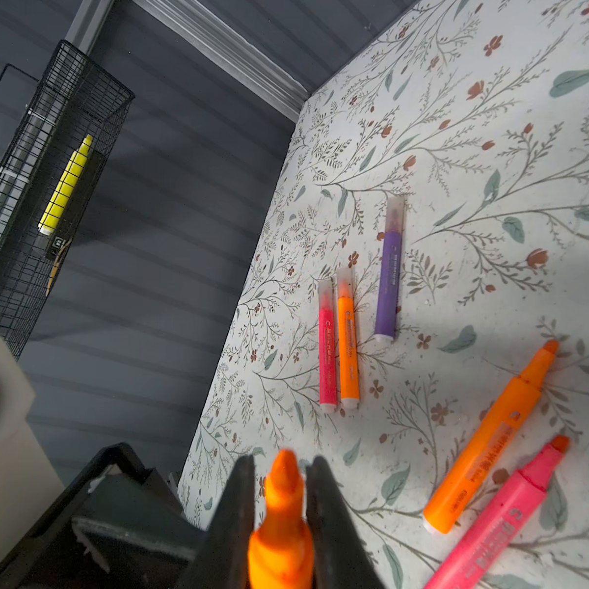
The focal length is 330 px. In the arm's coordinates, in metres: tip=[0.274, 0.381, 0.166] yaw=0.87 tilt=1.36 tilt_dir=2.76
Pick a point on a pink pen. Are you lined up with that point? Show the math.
Pink pen: at (521, 495)
Going straight down, the gripper lands at: (542, 531)
Error right in the image ≈ 0.003 m
Error up in the image ≈ 0.012 m
Image right, in the arm's axes = (cos(yaw), sin(yaw)) = (cos(0.87), sin(0.87)) = (0.645, 0.764)
Image up, in the arm's axes = (-sin(yaw), cos(yaw)) = (-0.764, 0.645)
Move = error right × image right + error up × image up = 0.003 × (0.645, 0.764) + 0.012 × (-0.764, 0.645) = (-0.007, 0.010) m
Goal = tip + move = (0.274, 0.381) + (-0.007, 0.010) = (0.267, 0.391) m
Length of the move = √((-0.007)² + 0.010²) = 0.012 m
Lined up (within 0.02 m)? 0.012 < 0.02, so yes
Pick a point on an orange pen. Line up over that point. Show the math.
Orange pen: at (514, 406)
Going straight down, the gripper lands at: (542, 531)
Error right in the image ≈ 0.016 m (measured in the arm's xy plane; from this camera angle, the point appears left of the landing spot)
Error up in the image ≈ 0.049 m
Image right, in the arm's axes = (cos(yaw), sin(yaw)) = (cos(0.87), sin(0.87)) = (0.645, 0.764)
Image up, in the arm's axes = (-sin(yaw), cos(yaw)) = (-0.764, 0.645)
Move = error right × image right + error up × image up = 0.016 × (0.645, 0.764) + 0.049 × (-0.764, 0.645) = (-0.027, 0.044) m
Goal = tip + move = (0.274, 0.381) + (-0.027, 0.044) = (0.247, 0.425) m
Length of the move = √((-0.027)² + 0.044²) = 0.052 m
Lined up already (within 0.02 m)? 0.052 ≥ 0.02, so no
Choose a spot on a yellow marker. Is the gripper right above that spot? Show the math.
Yellow marker: at (79, 158)
Going straight down, the gripper lands at: (542, 531)
Error right in the image ≈ -0.219 m
Error up in the image ≈ 0.342 m
Image right, in the arm's axes = (cos(yaw), sin(yaw)) = (cos(0.87), sin(0.87)) = (0.645, 0.764)
Image up, in the arm's axes = (-sin(yaw), cos(yaw)) = (-0.764, 0.645)
Move = error right × image right + error up × image up = -0.219 × (0.645, 0.764) + 0.342 × (-0.764, 0.645) = (-0.403, 0.053) m
Goal = tip + move = (0.274, 0.381) + (-0.403, 0.053) = (-0.129, 0.434) m
Length of the move = √((-0.403)² + 0.053²) = 0.406 m
Lined up (within 0.02 m)? 0.406 ≥ 0.02, so no
